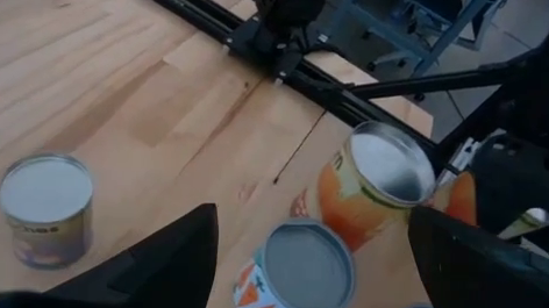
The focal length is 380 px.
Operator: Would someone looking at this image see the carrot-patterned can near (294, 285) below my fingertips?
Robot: yes
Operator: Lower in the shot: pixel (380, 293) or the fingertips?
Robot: pixel (380, 293)
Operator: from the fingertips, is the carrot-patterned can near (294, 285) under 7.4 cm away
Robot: no
